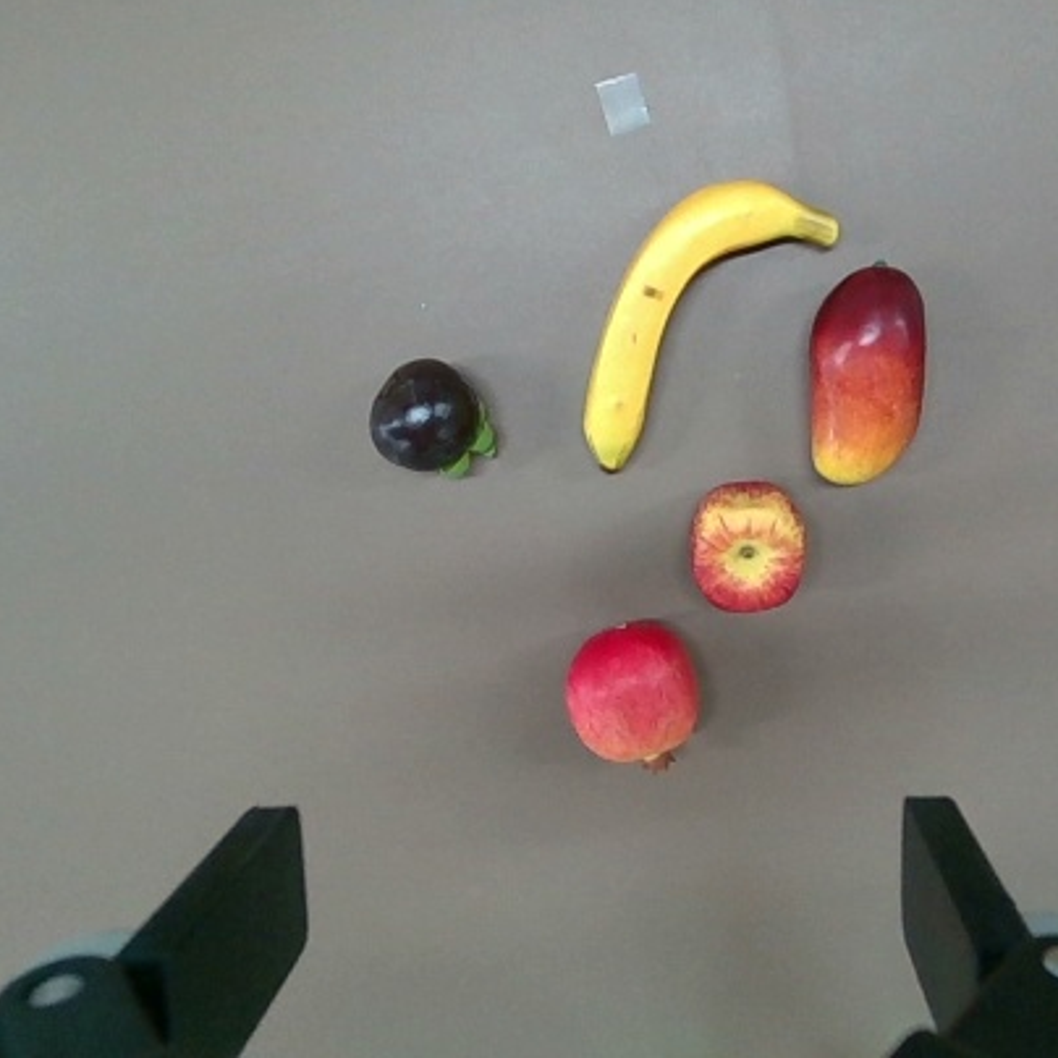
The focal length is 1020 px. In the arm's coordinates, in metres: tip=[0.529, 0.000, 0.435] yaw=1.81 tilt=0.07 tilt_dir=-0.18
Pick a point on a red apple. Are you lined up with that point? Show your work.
Red apple: at (750, 527)
Going straight down, the gripper lands at: (677, 432)
Gap right in the image ≈ 0.039 m
Gap up in the image ≈ -0.046 m
Image right, in the arm's axes = (cos(yaw), sin(yaw)) = (cos(1.81), sin(1.81)) = (-0.237, 0.972)
Image up, in the arm's axes = (-sin(yaw), cos(yaw)) = (-0.972, -0.237)
Move = gap right * image right + gap up * image up = 0.039 * (-0.237, 0.972) + (-0.046) * (-0.972, -0.237) = (0.035, 0.049) m
Target = tip + move = (0.529, 0.000) + (0.035, 0.049) = (0.564, 0.049) m
Distance to move = sqrt(0.035^2 + 0.049^2) = 0.060 m
Lined up (within 0.02 m)? 0.060 >= 0.02, so no
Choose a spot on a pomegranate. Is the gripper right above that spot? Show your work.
Pomegranate: at (632, 690)
Going straight down, the gripper lands at: (677, 432)
Gap right in the image ≈ -0.025 m
Gap up in the image ≈ -0.133 m
Image right, in the arm's axes = (cos(yaw), sin(yaw)) = (cos(1.81), sin(1.81)) = (-0.237, 0.972)
Image up, in the arm's axes = (-sin(yaw), cos(yaw)) = (-0.972, -0.237)
Move = gap right * image right + gap up * image up = -0.025 * (-0.237, 0.972) + (-0.133) * (-0.972, -0.237) = (0.135, 0.007) m
Target = tip + move = (0.529, 0.000) + (0.135, 0.007) = (0.664, 0.007) m
Distance to move = sqrt(0.135^2 + 0.007^2) = 0.135 m
Lined up (within 0.02 m)? 0.135 >= 0.02, so no
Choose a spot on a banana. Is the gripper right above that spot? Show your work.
Banana: at (726, 218)
Going straight down, the gripper lands at: (677, 432)
Gap right in the image ≈ 0.030 m
Gap up in the image ≈ 0.121 m
Image right, in the arm's axes = (cos(yaw), sin(yaw)) = (cos(1.81), sin(1.81)) = (-0.237, 0.972)
Image up, in the arm's axes = (-sin(yaw), cos(yaw)) = (-0.972, -0.237)
Move = gap right * image right + gap up * image up = 0.030 * (-0.237, 0.972) + 0.121 * (-0.972, -0.237) = (-0.125, 0.000) m
Target = tip + move = (0.529, 0.000) + (-0.125, 0.000) = (0.404, 0.000) m
Distance to move = sqrt((-0.125)^2 + 0.000^2) = 0.125 m
Lined up (within 0.02 m)? 0.125 >= 0.02, so no
